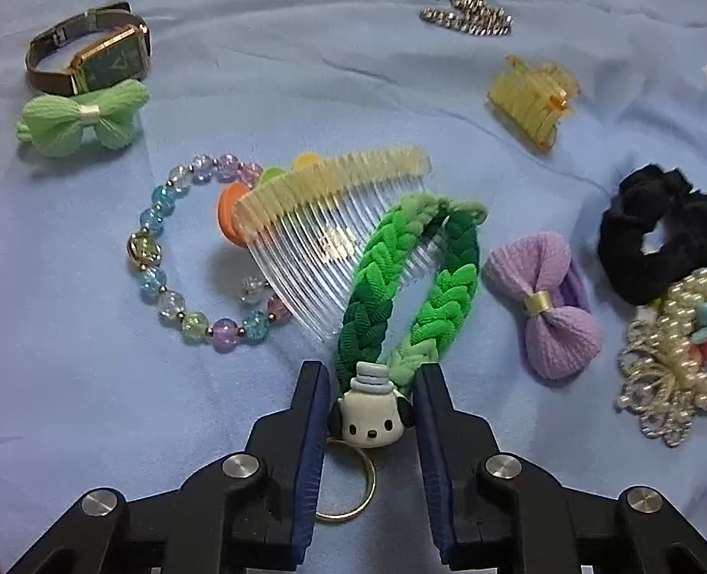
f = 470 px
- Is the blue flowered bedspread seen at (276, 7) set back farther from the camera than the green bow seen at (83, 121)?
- yes
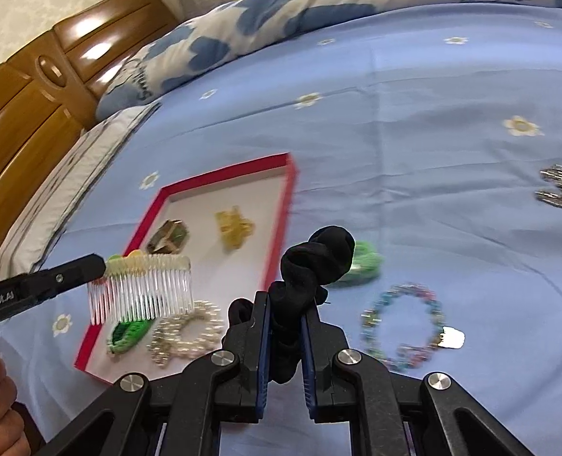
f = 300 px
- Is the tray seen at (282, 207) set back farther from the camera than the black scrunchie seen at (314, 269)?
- yes
